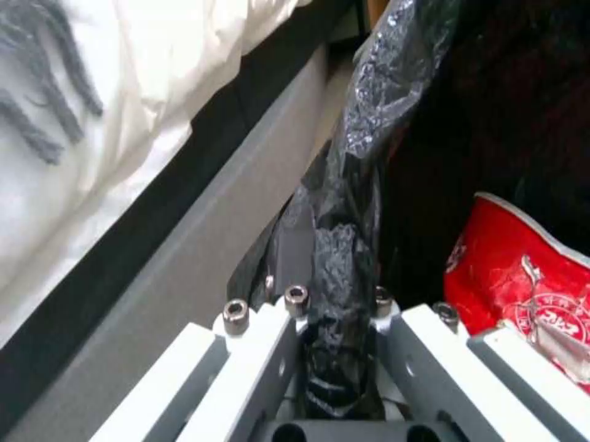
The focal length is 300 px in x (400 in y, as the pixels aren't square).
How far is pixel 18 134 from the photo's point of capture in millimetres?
257

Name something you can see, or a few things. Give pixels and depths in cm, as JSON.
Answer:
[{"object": "red-and-white packet", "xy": [523, 276], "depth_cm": 18.3}]

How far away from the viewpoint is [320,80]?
41.47 inches

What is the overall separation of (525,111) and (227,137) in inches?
19.13

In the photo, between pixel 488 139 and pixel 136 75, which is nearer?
pixel 488 139

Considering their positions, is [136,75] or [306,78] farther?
[306,78]

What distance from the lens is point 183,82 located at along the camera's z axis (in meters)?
0.42

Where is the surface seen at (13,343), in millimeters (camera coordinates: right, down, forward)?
(-288, 91, 300)

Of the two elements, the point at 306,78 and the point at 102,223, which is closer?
the point at 102,223

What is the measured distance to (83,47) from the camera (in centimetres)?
30.4

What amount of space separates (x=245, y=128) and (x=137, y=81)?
0.27 meters

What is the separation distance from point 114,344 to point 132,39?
29.1cm

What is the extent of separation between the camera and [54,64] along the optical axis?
0.28m

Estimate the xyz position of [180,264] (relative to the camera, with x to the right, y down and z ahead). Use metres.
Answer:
(-0.184, 0.047, 0.468)

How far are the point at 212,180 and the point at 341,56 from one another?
1022 mm

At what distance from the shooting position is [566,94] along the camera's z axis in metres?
0.15

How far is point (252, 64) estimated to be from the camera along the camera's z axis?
2.027 feet

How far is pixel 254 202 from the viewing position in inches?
23.72
